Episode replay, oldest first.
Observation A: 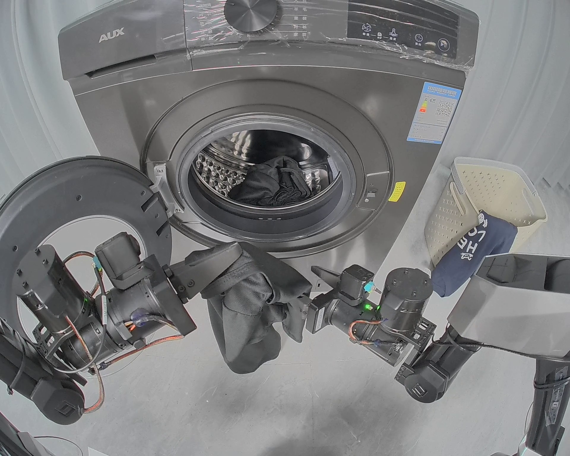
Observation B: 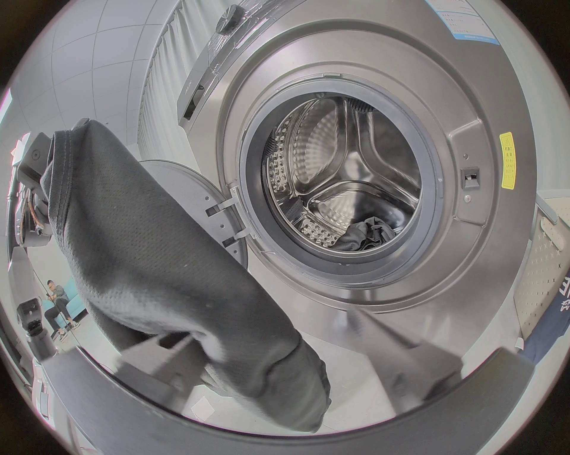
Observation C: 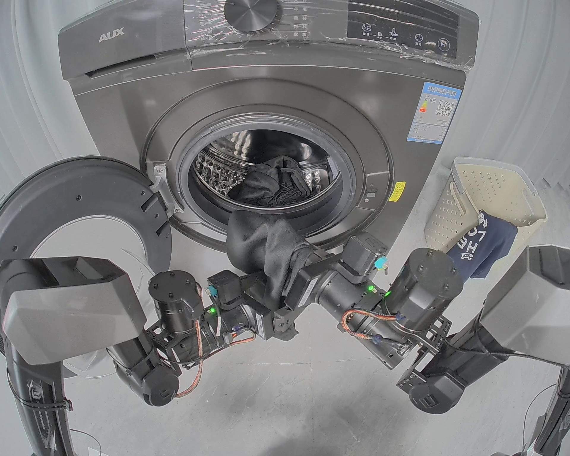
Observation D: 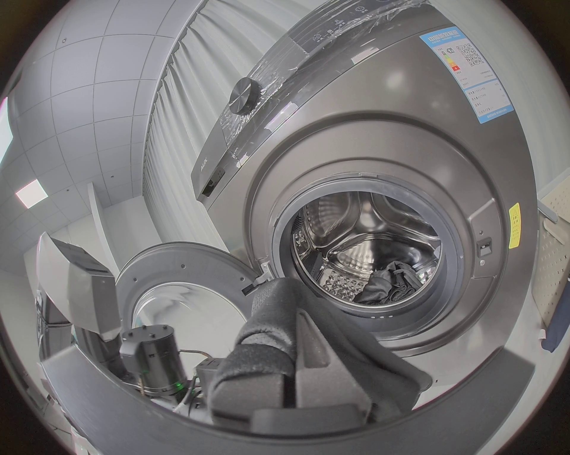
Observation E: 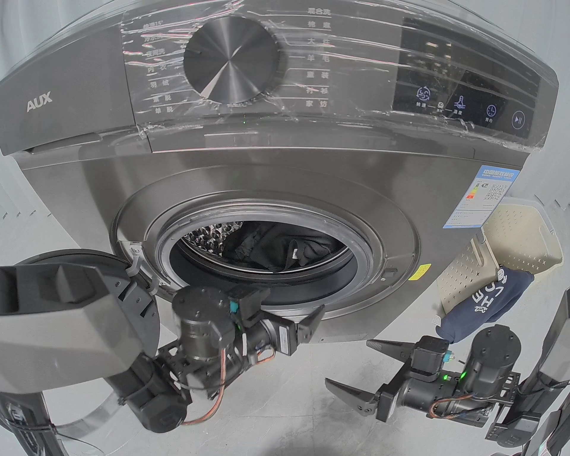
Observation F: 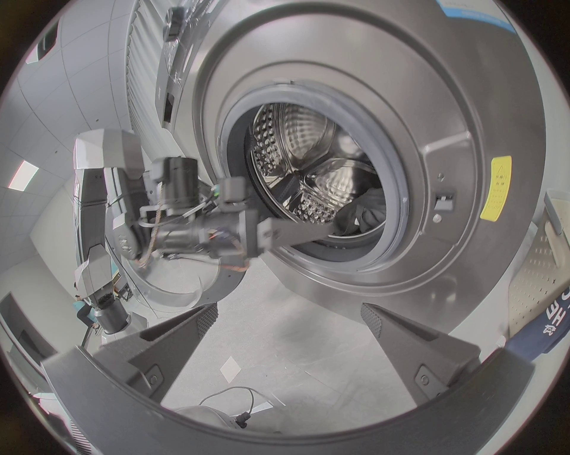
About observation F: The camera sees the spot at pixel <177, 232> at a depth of 15.0 cm.
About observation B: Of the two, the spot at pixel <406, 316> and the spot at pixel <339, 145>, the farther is the spot at pixel <339, 145>.
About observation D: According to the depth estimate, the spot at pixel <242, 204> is 29.3 cm from the camera.
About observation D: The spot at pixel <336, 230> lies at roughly 52.7 cm from the camera.
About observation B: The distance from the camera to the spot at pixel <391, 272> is 18.9 cm.
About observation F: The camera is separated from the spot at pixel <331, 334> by 44.5 cm.
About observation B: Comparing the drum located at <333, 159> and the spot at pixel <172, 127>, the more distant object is the spot at pixel <172, 127>.
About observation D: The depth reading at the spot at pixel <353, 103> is 12.9 cm.
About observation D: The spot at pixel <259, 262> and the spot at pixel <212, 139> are 28.6 cm apart.
